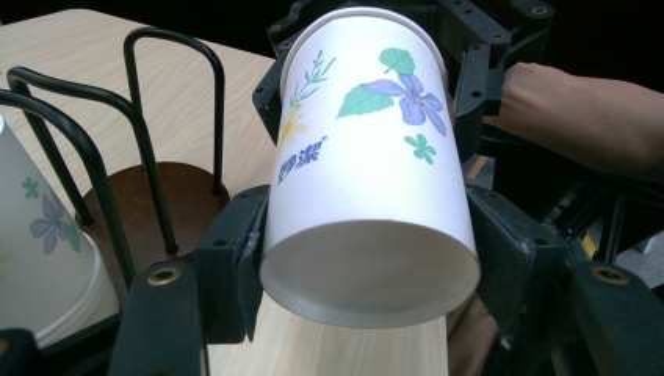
distance from the cup seen at <368, 180> to the surface at <93, 63>	494 millimetres.
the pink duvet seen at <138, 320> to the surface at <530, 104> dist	Pink duvet not visible.
the surface at <422, 148> z distance from camera	72 millimetres.
